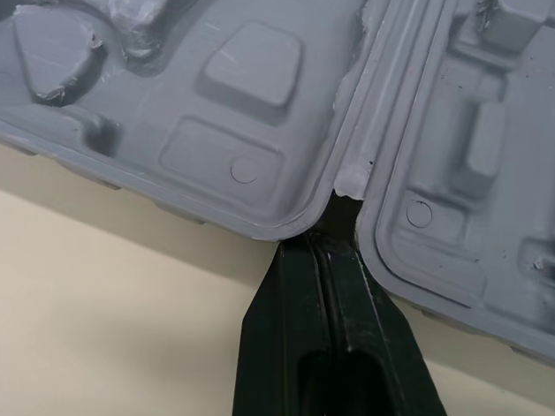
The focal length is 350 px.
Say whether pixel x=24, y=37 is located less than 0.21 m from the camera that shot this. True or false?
true
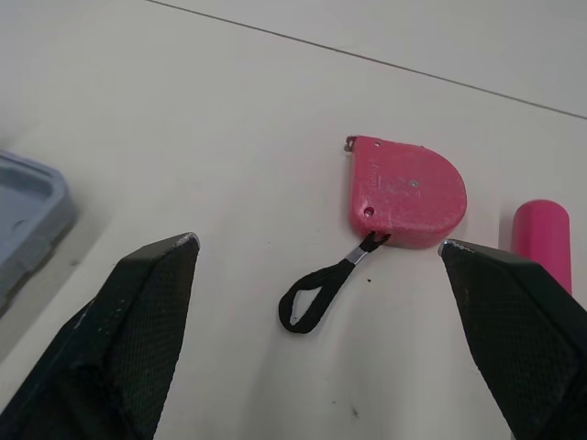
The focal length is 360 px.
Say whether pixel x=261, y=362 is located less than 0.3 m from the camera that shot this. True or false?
true
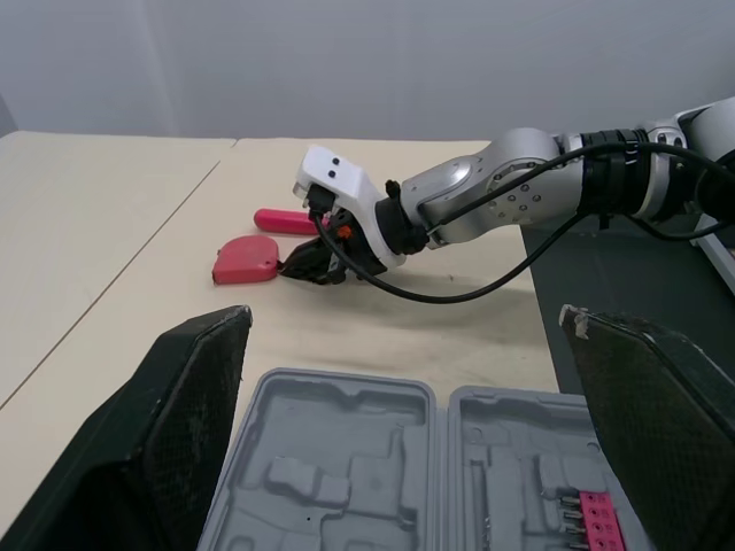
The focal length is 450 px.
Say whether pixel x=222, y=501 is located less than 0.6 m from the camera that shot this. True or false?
true
